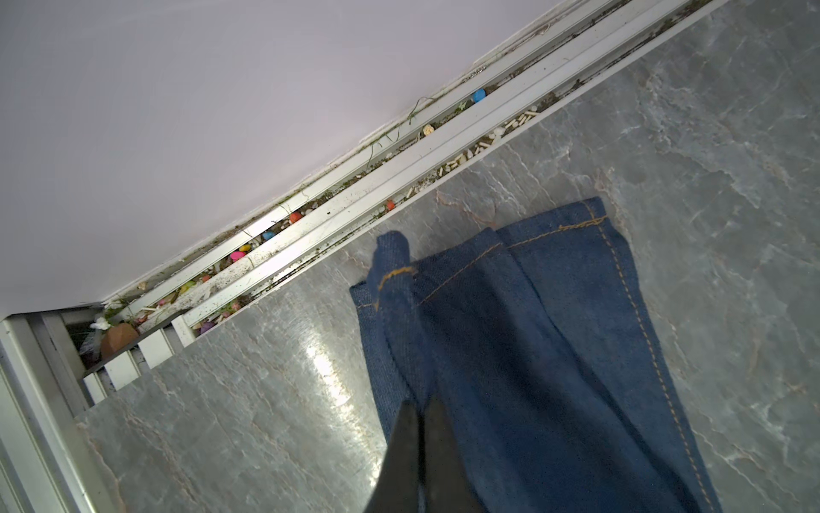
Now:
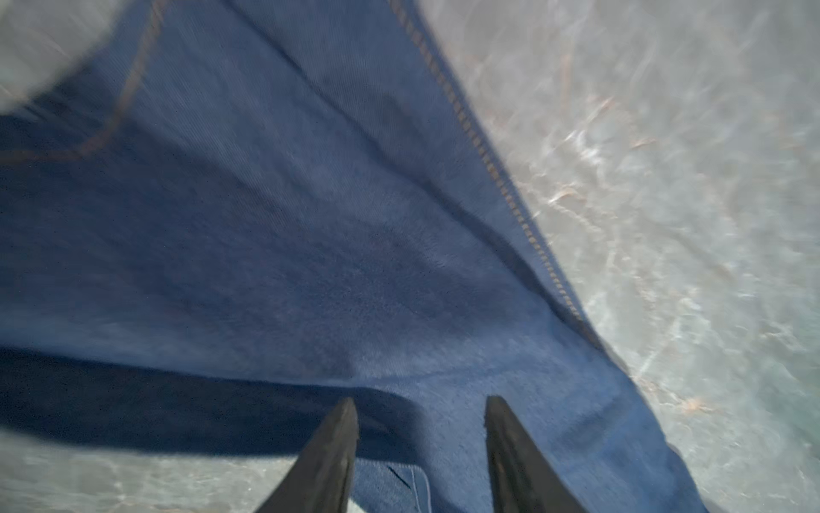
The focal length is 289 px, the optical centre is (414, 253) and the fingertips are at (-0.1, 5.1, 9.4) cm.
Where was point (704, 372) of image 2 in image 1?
out of view
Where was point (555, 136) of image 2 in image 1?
[738, 401]
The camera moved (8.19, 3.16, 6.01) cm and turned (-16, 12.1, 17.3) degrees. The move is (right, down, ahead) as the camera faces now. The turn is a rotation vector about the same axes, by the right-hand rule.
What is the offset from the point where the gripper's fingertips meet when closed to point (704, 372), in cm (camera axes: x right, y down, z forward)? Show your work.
Same point in image 1: out of view, so can't triangulate
Depth ≈ 21.3 cm
Right of the camera ≈ 21.5 cm
Down from the camera ≈ 8.2 cm
From the fingertips = (right, down, depth) − fingertips = (21.5, 8.2, 21.3) − (-0.1, 5.1, 9.4) = (21.6, 3.1, 11.9) cm
Would the fingertips close on that exact spot? no
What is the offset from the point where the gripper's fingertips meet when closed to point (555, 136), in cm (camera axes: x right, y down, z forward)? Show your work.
Same point in image 1: (738, 401)
Lens distortion: small, but non-square pixels can throw off triangulation
Depth ≈ 15.3 cm
Right of the camera ≈ 7.5 cm
Down from the camera ≈ -5.8 cm
From the fingertips = (right, down, depth) − fingertips = (7.5, -5.8, 15.3) − (-0.1, 5.1, 9.4) = (7.6, -10.9, 5.9) cm
Would the fingertips close on that exact spot? no
